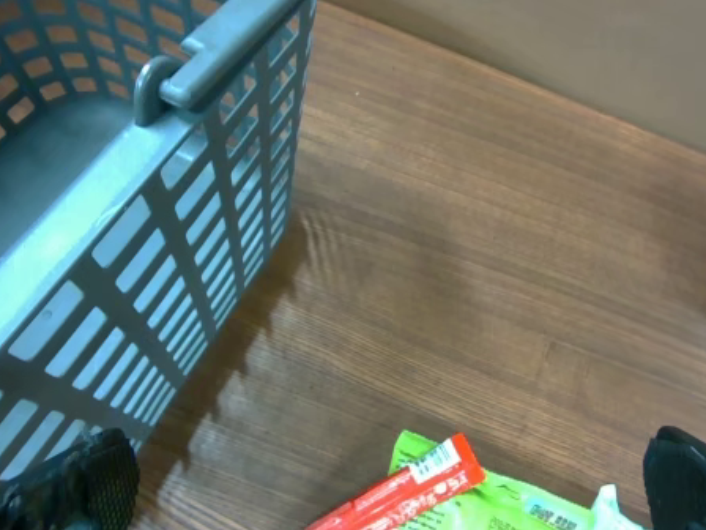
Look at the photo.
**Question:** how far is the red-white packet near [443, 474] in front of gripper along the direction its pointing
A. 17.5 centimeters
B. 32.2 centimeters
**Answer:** A

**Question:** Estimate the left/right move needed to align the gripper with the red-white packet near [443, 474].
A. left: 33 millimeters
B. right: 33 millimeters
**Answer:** B

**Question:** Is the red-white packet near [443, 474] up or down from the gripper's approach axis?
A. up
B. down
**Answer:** B

